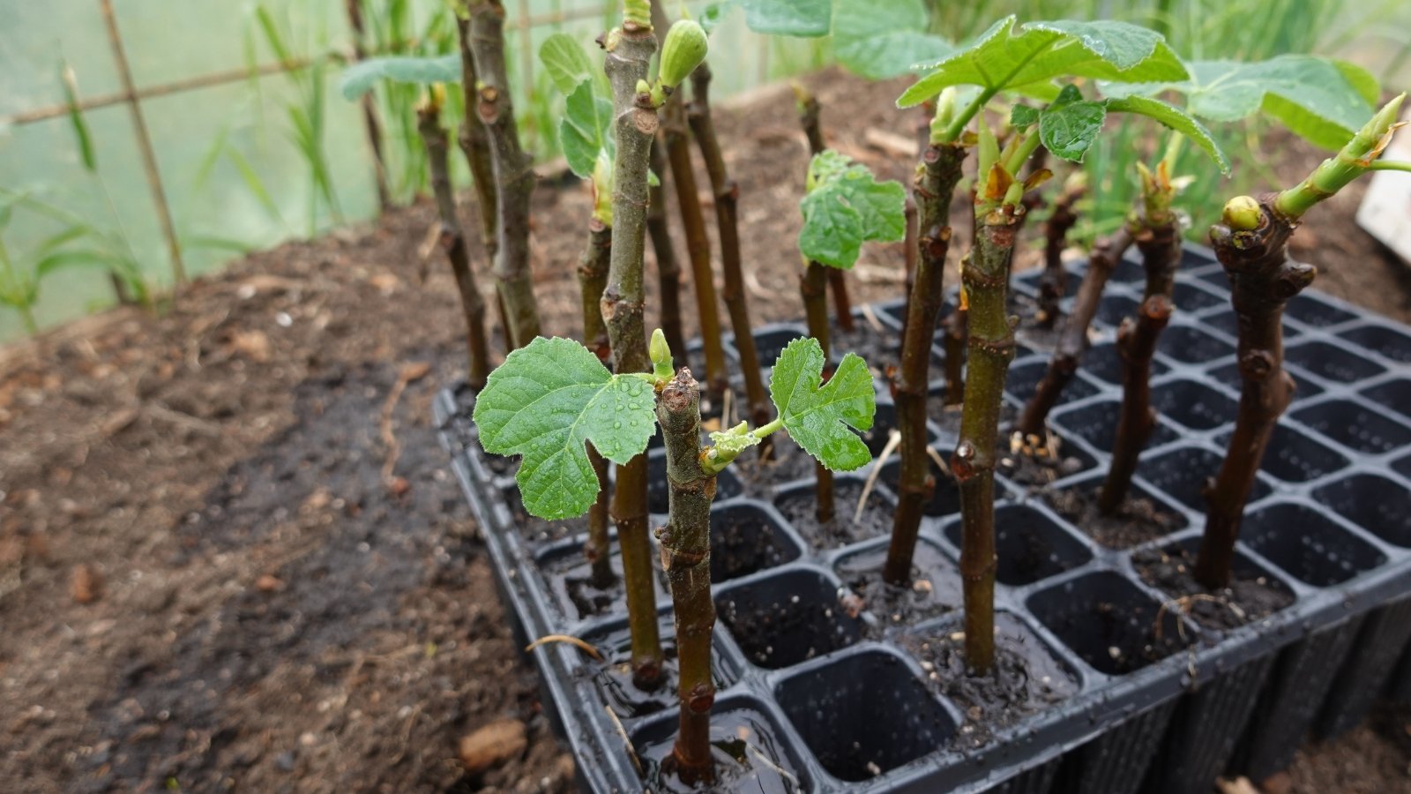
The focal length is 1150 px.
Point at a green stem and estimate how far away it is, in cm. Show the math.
Pixel: (985, 424)
Edge pixels: (973, 670), (994, 213)
Apparent span = √((994 - 973)² + (670 - 213)²) = 457 px
Actual span ≈ 11.0 cm
Distance = focal length · actual span / apparent span = 1150 · 11.0 / 457 = 27.7 cm
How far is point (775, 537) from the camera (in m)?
0.383
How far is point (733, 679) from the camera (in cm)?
32.2
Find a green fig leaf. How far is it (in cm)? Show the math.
Pixel: (562, 422)
Edge pixels: (496, 370), (625, 462)
Apparent span = √((625 - 496)² + (462 - 370)²) = 158 px
Actual span ≈ 3.1 cm
Distance = focal length · actual span / apparent span = 1150 · 3.1 / 158 = 22.6 cm
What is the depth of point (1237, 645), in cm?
32.9
